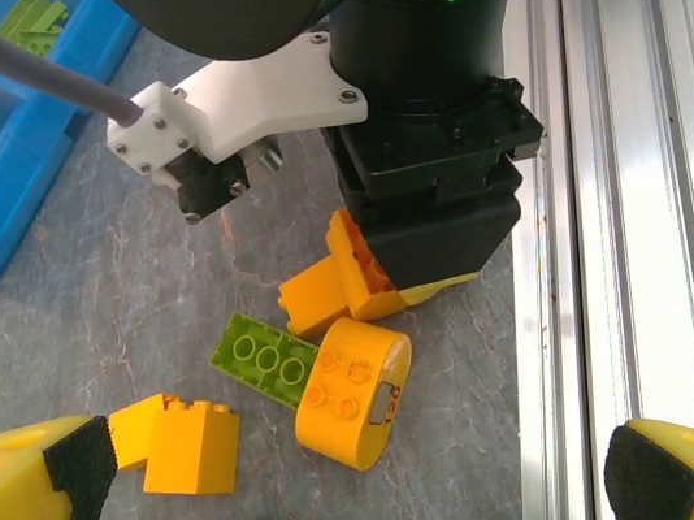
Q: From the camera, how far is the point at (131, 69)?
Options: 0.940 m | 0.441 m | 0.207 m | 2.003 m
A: 0.441 m
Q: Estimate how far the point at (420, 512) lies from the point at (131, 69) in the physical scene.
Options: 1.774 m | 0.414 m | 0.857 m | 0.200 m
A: 0.414 m
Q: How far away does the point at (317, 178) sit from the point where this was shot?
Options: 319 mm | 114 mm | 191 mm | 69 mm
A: 319 mm
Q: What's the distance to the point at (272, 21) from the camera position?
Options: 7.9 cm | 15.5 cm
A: 7.9 cm
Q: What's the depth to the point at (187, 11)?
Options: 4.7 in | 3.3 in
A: 3.3 in
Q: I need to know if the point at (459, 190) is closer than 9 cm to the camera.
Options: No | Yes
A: No
